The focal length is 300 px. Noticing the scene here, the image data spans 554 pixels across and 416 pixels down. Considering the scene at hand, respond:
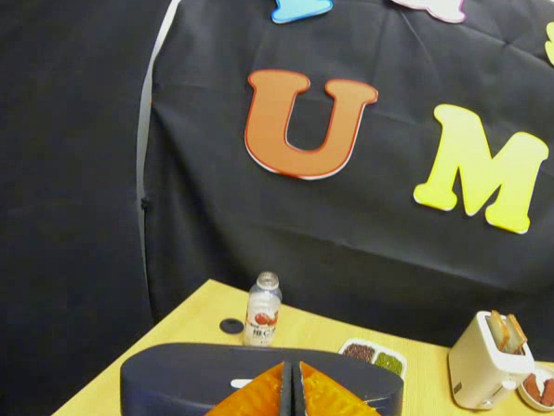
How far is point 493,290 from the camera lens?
647 millimetres

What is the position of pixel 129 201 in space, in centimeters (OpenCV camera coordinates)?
(-42.9, -3.3, 79.0)

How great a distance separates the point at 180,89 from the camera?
748 millimetres

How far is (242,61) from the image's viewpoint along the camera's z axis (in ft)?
2.350

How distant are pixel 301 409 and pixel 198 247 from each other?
2.589 feet

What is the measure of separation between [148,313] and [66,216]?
0.512m

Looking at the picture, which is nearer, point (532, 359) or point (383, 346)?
point (532, 359)

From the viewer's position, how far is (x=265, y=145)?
0.739 m

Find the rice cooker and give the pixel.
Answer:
[175, 377]

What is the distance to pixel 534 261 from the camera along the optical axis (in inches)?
23.42

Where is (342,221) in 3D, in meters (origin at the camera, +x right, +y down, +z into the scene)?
(0.165, 0.036, 0.734)

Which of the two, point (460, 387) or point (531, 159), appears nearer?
point (460, 387)

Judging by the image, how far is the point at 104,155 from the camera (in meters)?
0.686

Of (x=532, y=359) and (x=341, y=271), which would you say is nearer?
(x=532, y=359)

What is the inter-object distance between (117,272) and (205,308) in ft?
1.177

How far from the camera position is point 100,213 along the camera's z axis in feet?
2.355

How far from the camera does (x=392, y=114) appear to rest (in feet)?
2.167

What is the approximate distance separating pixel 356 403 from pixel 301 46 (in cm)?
82.2
